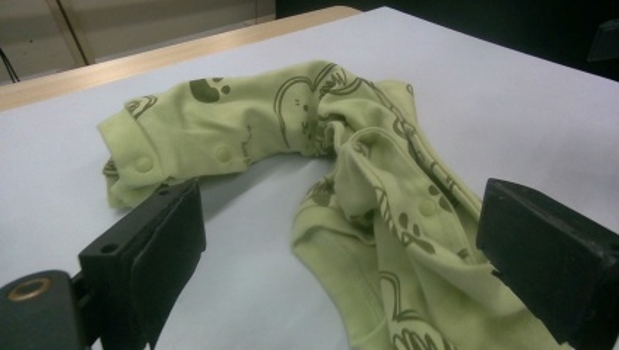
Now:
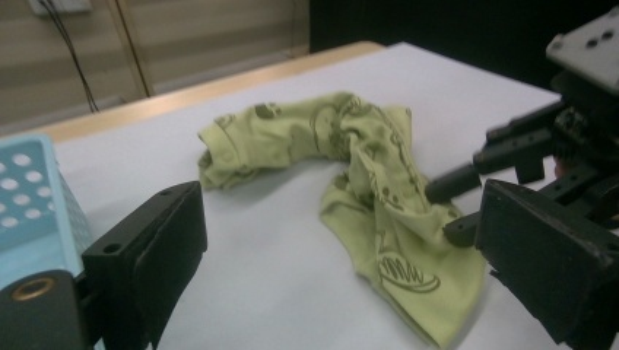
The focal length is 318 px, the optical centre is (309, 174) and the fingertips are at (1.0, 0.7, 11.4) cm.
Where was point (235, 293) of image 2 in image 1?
out of view
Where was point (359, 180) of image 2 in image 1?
[354, 194]
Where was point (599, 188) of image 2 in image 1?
out of view
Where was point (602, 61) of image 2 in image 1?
out of view
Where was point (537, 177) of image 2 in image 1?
out of view
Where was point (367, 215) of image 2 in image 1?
[362, 244]
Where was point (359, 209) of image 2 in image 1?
[351, 235]
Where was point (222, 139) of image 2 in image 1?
[134, 135]
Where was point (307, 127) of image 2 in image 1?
[270, 113]
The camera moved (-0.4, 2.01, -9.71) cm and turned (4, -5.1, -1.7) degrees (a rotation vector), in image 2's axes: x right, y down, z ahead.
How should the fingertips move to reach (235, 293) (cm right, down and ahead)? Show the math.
Same point in image 1: out of view, so can't triangulate
Estimated depth ≈ 23.2 cm
Right of the camera = (x - centre x) * depth / focal length = (235 - 309) * 23.2 / 318 = -5.4 cm
Down from the camera = (y - centre y) * depth / focal length = (293 - 174) * 23.2 / 318 = 8.7 cm
Offset = (right, down, depth) - fingertips = (-5.4, 8.7, 23.2) - (1.0, 0.7, 11.4) = (-6.4, 8.0, 11.8) cm
Between the fingers? no
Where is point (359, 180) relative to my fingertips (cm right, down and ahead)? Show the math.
Same point in image 1: (354, 194)
Lens distortion: small
Corrected for the turn = (354, 194) rotated by (-4, 5.1, 1.7) degrees = (383, 219)
Parallax in y = 219 - 180 = 39 px
Pixels from centre = 219 - 174 = 45 px
Depth = (focal length * move down - pixels from centre * move ahead) / parallax = (318 * 2.01 - 45 * (-9.71)) / 39 = (639.18 - (-436.95)) / 39 = 1076.13 / 39 = 27.6 cm
Right of the camera = (x - centre x) * depth / focal length = (359 - 309) * 27.6 / 318 = 4.3 cm
Down from the camera = (y - centre y) * depth / focal length = (180 - 174) * 27.6 / 318 = 0.5 cm
Offset = (right, down, depth) - fingertips = (4.3, 0.5, 27.6) - (1.0, 0.7, 11.4) = (3.3, -0.2, 16.2) cm
Between the fingers? no
